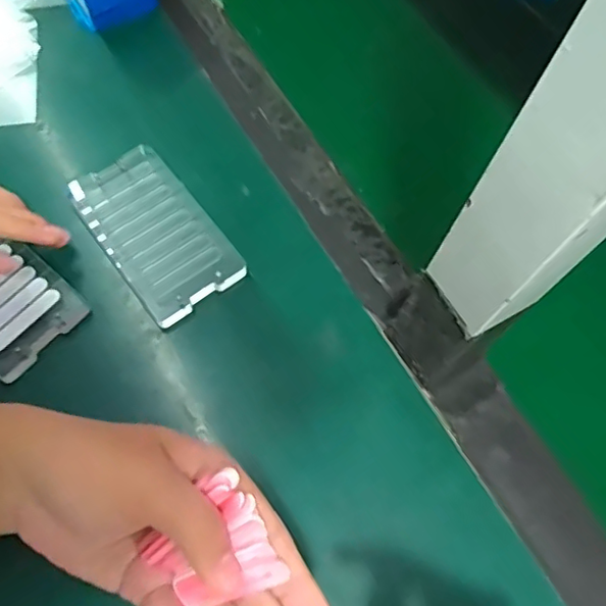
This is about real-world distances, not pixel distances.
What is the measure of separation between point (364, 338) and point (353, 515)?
0.357ft

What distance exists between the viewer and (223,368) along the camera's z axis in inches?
14.84

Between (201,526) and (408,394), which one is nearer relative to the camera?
(201,526)

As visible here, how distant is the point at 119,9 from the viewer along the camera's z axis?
1.537ft

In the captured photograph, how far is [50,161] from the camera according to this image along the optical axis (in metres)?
0.417

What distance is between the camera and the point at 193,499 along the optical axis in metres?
0.251

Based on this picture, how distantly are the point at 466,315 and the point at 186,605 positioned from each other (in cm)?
18.0

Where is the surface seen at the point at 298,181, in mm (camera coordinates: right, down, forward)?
(-3, -86, 428)

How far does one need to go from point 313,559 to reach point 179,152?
0.947ft

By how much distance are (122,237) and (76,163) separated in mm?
72

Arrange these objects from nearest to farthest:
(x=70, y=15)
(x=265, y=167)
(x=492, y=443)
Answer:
(x=492, y=443) < (x=265, y=167) < (x=70, y=15)

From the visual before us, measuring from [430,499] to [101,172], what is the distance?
0.299 metres

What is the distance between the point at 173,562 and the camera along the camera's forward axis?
0.272 meters

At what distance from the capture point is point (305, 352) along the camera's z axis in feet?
1.264

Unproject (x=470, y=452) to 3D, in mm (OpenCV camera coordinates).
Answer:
(99, 88, 364)

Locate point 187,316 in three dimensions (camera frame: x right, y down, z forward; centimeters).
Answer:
(-7.4, 0.9, 38.7)

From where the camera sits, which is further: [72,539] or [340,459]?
[340,459]

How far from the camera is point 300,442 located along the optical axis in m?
0.359

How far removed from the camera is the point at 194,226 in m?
0.399

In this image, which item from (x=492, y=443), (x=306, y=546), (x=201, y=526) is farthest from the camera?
(x=492, y=443)

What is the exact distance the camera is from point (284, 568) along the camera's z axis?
0.257m

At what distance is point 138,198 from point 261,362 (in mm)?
140

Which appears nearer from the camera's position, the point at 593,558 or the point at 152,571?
the point at 152,571
